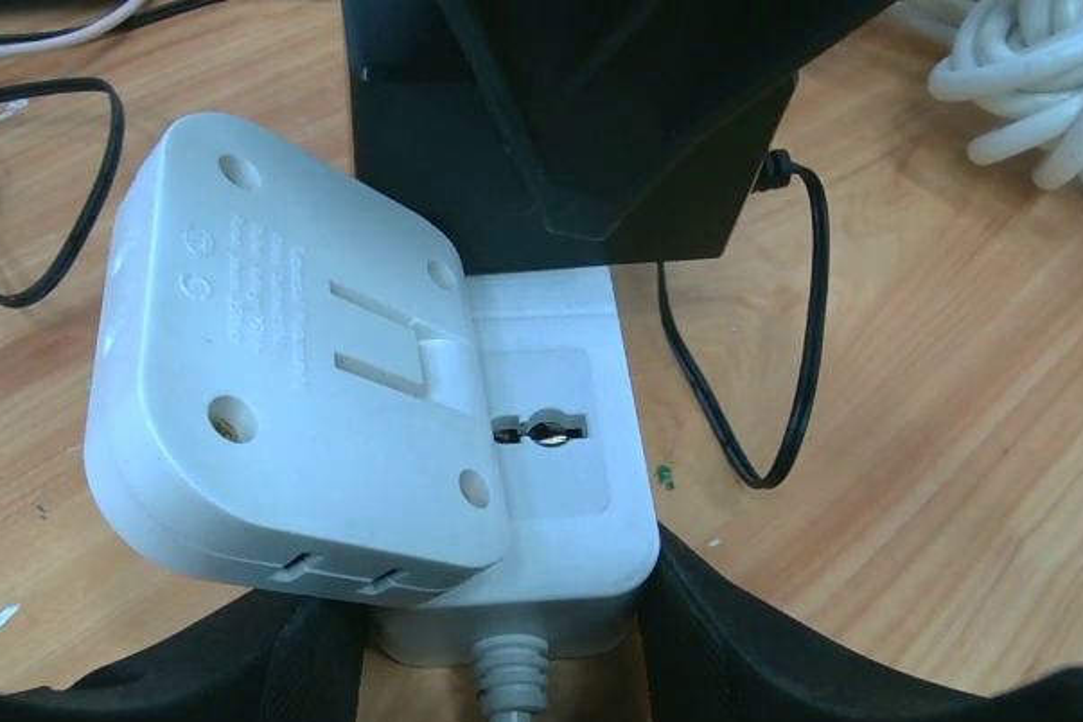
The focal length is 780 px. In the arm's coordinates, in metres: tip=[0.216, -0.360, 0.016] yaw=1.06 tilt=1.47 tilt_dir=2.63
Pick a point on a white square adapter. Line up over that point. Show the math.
White square adapter: pixel (361, 431)
Where the gripper would land: (512, 535)
Offset right in the image ≈ -0.021 m
Offset up in the image ≈ -0.013 m (measured in the arm's xy plane; from this camera angle, the point appears above the landing spot)
Image right, in the arm's axes = (cos(yaw), sin(yaw)) = (cos(1.06), sin(1.06)) = (0.489, 0.872)
Image up, in the arm's axes = (-sin(yaw), cos(yaw)) = (-0.872, 0.489)
Move = offset right × image right + offset up × image up = -0.021 × (0.489, 0.872) + (-0.013) × (-0.872, 0.489) = (0.001, -0.025) m
Goal = tip + move = (0.216, -0.360) + (0.001, -0.025) = (0.217, -0.385) m
Distance to move = √(0.001² + (-0.025)²) = 0.025 m
Lined up before the move (within 0.02 m)? 0.025 ≥ 0.02, so no
